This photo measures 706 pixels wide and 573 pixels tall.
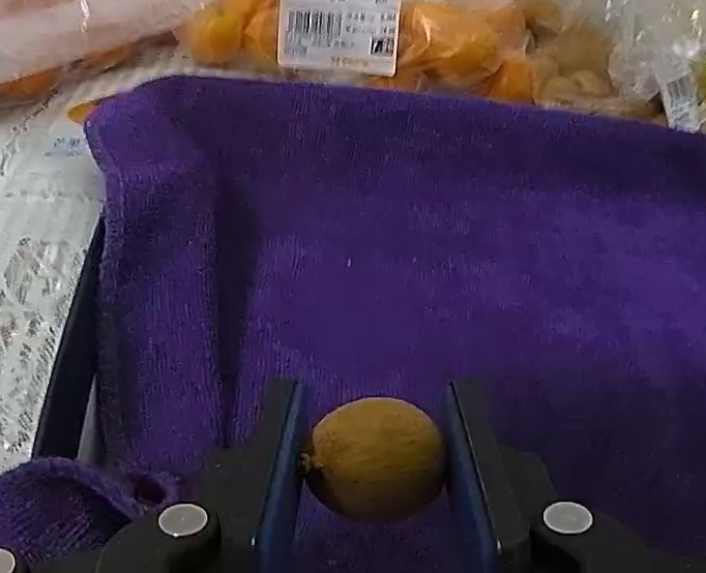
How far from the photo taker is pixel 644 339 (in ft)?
0.64

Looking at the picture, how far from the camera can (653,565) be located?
7.1 centimetres

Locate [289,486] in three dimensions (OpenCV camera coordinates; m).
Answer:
(-0.010, 0.031, 0.095)

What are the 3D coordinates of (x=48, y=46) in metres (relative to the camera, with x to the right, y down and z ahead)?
(-0.105, -0.080, 0.187)

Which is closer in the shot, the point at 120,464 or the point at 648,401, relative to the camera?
the point at 120,464

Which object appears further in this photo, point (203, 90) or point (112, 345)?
point (203, 90)

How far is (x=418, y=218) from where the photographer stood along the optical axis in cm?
21.9

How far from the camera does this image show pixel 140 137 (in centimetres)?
17.7

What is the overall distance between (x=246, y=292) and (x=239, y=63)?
138mm

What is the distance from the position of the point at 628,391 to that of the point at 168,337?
0.438 ft

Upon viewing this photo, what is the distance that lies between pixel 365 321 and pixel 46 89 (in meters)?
0.18

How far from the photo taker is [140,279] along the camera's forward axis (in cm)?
15.6

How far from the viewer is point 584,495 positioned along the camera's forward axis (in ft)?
0.50

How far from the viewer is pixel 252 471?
0.301 ft

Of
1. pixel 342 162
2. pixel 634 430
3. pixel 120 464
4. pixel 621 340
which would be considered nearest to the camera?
pixel 120 464

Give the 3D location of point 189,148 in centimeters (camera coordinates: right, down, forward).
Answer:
(-5.0, -4.1, 18.5)

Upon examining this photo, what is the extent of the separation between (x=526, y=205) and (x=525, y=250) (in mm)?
22

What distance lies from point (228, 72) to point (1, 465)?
0.20 metres

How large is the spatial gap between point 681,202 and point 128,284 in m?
0.21

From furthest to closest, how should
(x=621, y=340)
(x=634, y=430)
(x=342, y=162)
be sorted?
1. (x=342, y=162)
2. (x=621, y=340)
3. (x=634, y=430)

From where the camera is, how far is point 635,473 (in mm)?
159

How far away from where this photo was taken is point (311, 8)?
0.862 feet
